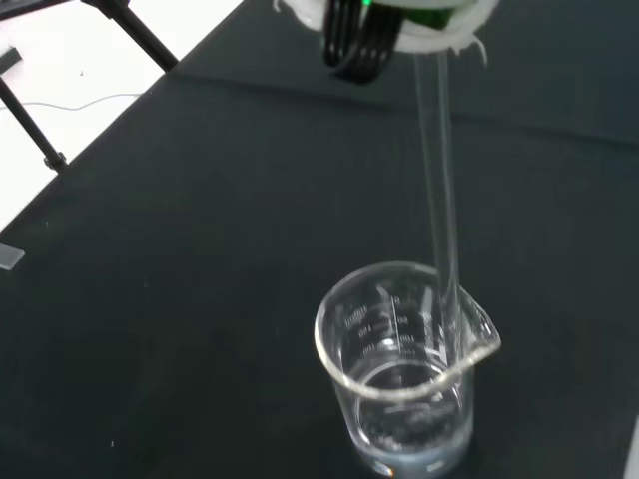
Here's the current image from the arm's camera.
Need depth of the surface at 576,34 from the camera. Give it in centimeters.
53.1cm
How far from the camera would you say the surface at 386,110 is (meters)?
0.507m
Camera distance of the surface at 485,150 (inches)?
17.9in
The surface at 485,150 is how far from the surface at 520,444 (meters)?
0.226m
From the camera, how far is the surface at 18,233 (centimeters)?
48.3cm
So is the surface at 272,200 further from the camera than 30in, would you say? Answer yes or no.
no
